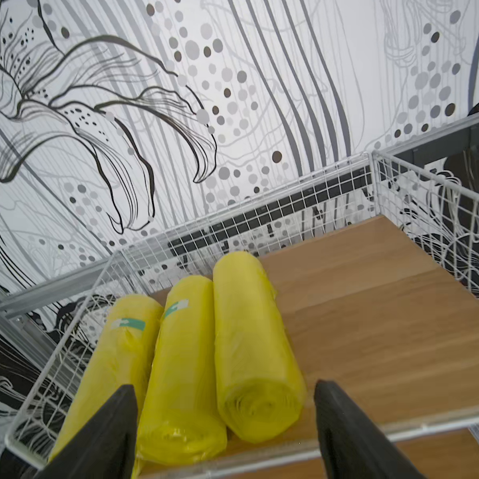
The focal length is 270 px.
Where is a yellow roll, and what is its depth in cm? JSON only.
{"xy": [259, 380], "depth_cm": 14.5}
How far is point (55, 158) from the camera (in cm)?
38.2
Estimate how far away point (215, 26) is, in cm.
31.1
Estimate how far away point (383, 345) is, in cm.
18.5
